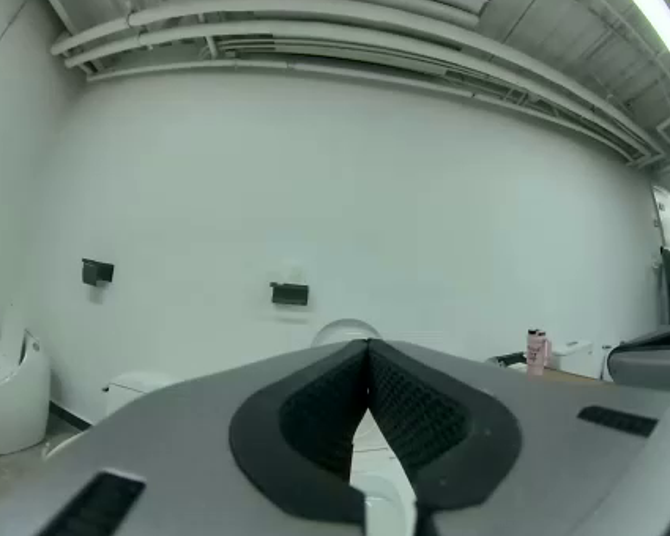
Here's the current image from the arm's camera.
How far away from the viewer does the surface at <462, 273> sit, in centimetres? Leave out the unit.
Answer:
122.5
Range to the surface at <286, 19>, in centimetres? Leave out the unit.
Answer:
96.7
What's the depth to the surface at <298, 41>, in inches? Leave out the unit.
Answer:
44.6
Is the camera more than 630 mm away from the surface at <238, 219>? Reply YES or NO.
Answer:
YES
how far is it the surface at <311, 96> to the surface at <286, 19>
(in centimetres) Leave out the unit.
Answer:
52.8
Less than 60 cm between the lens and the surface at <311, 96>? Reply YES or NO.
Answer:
NO
